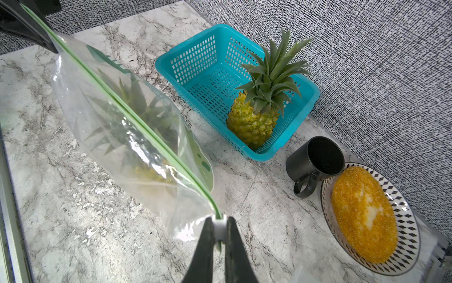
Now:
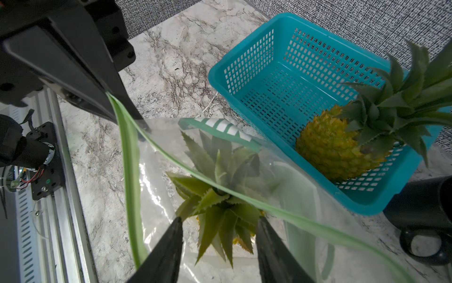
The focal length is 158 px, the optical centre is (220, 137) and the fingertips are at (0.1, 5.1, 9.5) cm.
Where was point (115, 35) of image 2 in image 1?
[54, 6]
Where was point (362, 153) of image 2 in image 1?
[255, 114]
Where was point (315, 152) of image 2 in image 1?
[234, 122]
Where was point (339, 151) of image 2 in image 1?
[245, 117]
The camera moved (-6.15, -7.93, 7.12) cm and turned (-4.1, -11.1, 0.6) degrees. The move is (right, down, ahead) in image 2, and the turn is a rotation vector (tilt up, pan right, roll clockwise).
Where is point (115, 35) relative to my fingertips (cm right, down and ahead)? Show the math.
Same point in image 1: (54, 6)
Lens distortion: small, but non-square pixels can throw off triangulation
Depth ~ 13.7 cm
Right of the camera ~ -9.1 cm
Down from the camera ~ -8.2 cm
From the fingertips = (right, down, depth) - fingertips = (-9.1, -8.2, 13.7) - (0.1, 5.1, 9.5) = (-9.2, -13.3, 4.2) cm
Would closing now pinch that exact spot? no
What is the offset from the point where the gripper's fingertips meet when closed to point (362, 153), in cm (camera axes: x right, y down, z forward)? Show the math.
Same point in image 1: (255, 114)
Lens distortion: small
Without the rotation = (255, 114) rotated by (4.1, 11.1, -0.6) degrees = (289, 100)
Disparity in x = 289 - 362 = -73 px
Pixels from centre = 289 - 220 = 69 px
Depth = (focal length * move right - pixels from centre * move ahead) / disparity = (158 * (-6.15) - 69 * 7.12) / (-73) = (-971.7 - 491.28) / (-73) = -1462.98 / (-73) = 20.0 cm
Right of the camera = (x - centre x) * depth / focal length = (362 - 220) * 20.0 / 158 = 18.0 cm
Down from the camera = (y - centre y) * depth / focal length = (153 - 137) * 20.0 / 158 = 2.0 cm
From the fingertips = (right, down, depth) - fingertips = (18.0, 2.0, 20.0) - (0.1, 5.1, 9.5) = (17.9, -3.1, 10.5) cm
Would closing now pinch that exact spot? no
